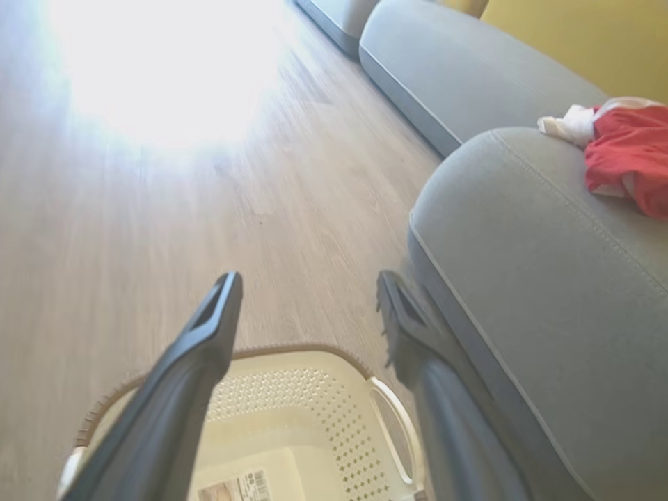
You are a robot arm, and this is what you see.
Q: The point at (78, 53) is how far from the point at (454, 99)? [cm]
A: 117.6 centimeters.
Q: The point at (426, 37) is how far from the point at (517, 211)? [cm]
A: 98.3 centimeters.
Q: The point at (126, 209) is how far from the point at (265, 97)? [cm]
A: 68.7 centimeters.
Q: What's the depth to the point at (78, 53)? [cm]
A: 95.7 centimeters.
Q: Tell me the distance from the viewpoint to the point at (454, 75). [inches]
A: 42.5 inches.
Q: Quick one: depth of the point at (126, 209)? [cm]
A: 63.3 centimeters.
